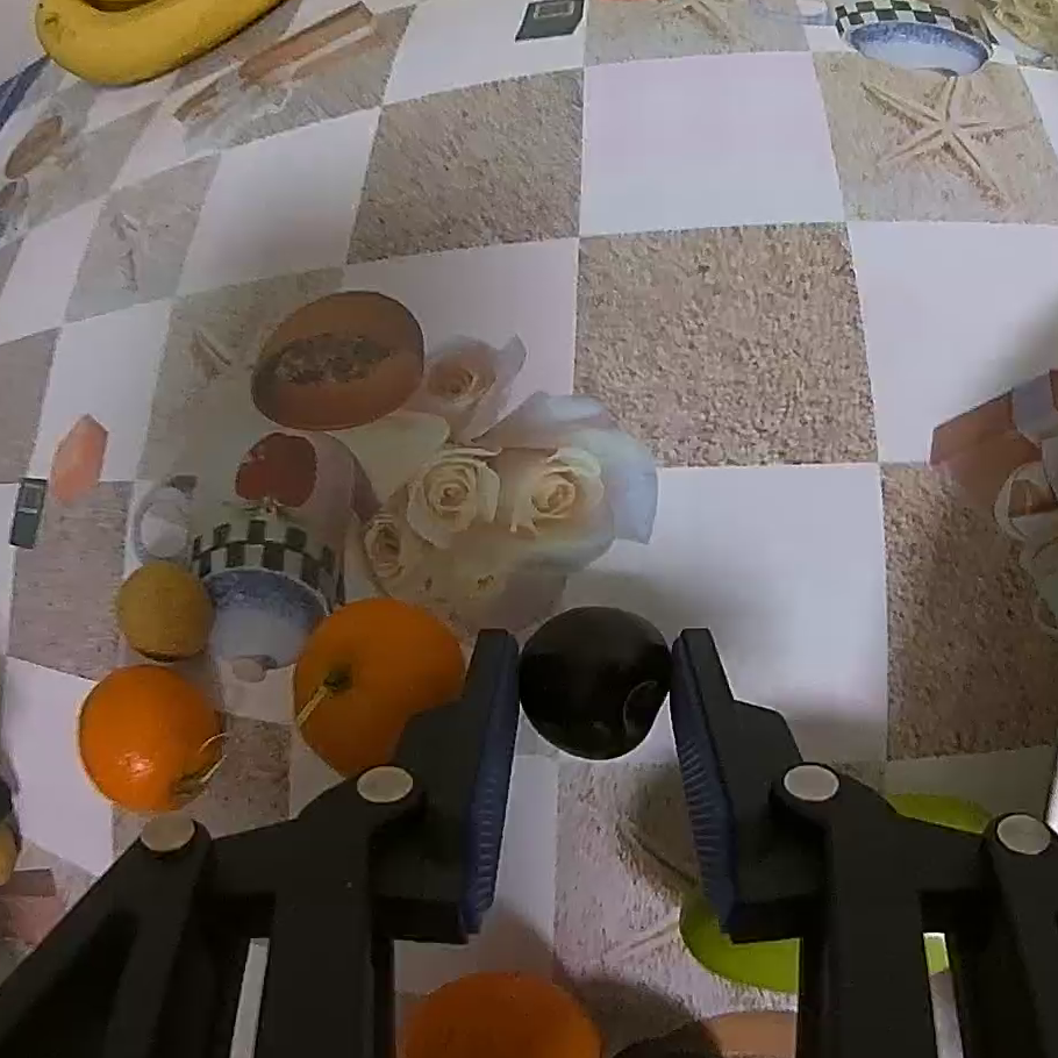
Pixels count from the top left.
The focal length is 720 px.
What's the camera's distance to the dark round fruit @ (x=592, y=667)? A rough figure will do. about 12 cm
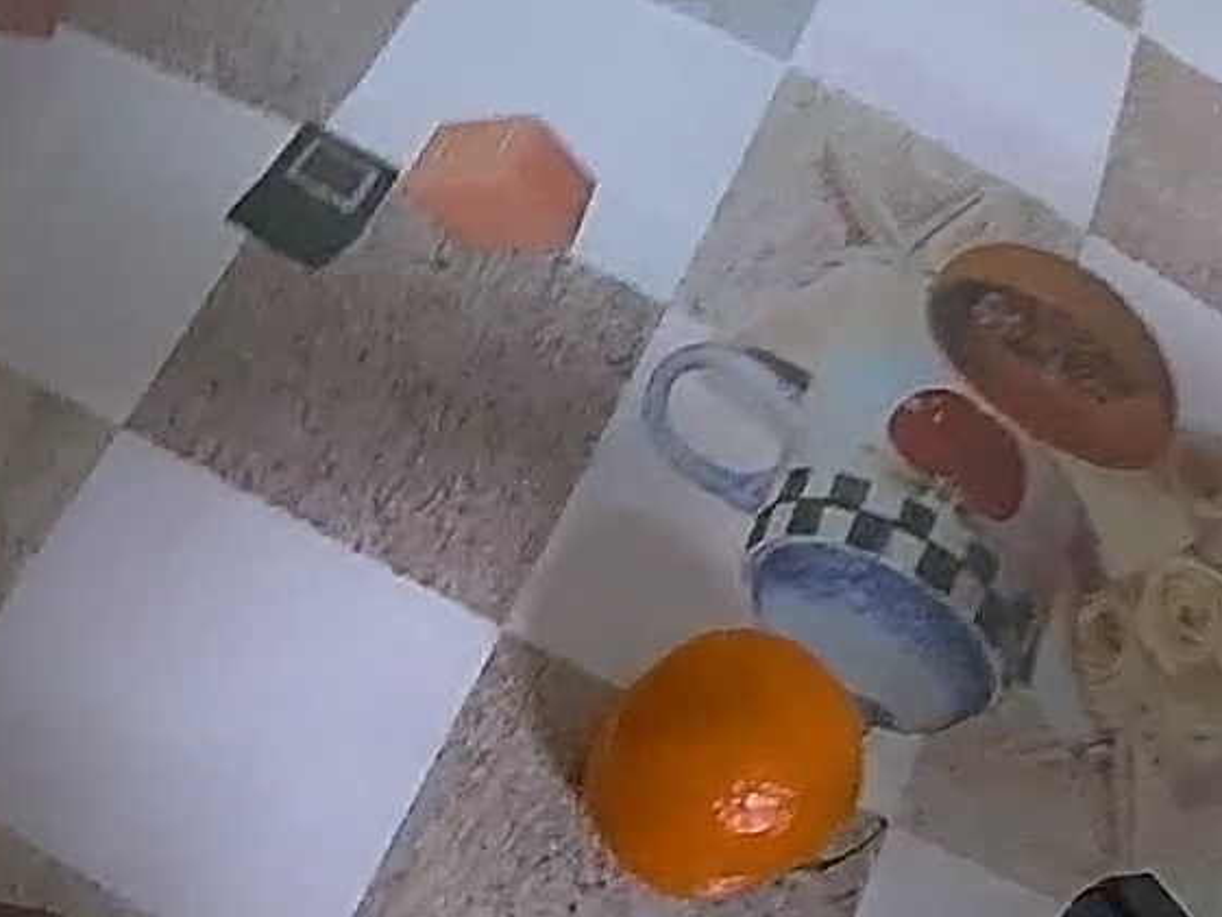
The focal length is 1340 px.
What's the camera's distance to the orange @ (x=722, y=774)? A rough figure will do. about 16 cm
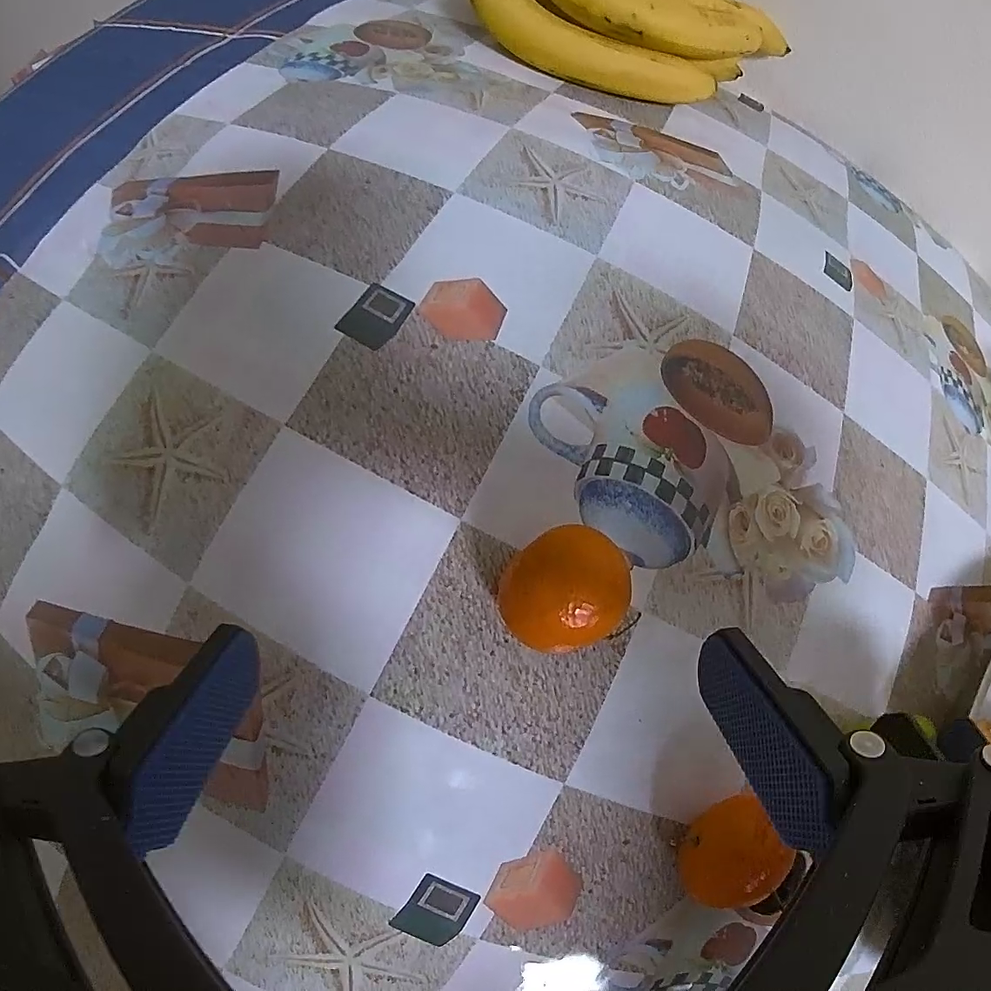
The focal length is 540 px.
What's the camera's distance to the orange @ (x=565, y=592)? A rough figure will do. about 13 cm
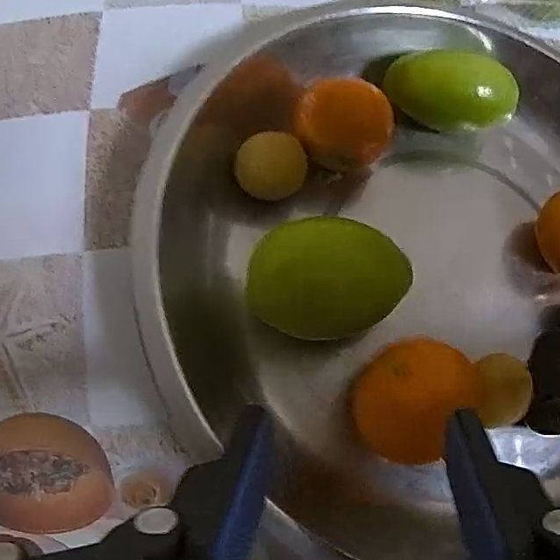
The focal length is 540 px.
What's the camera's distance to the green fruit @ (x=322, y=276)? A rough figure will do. about 16 cm
